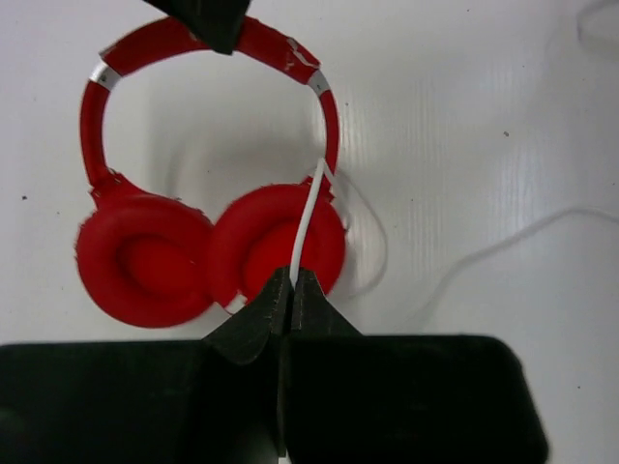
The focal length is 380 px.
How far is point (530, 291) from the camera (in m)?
0.298
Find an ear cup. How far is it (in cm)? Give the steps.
Location: (140, 246)
Edge pixels: (142, 326), (144, 192)
Size in the image = sqrt((144 - 142)**2 + (326 - 192)**2) = 134 px
True size ~ 8.2 cm
Distance from the camera = focal length * true size / size in the image = 380 * 8.2 / 134 = 23.3 cm
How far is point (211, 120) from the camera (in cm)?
35.1
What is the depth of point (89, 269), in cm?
22.2
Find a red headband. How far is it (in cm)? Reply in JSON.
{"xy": [162, 39], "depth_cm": 23.3}
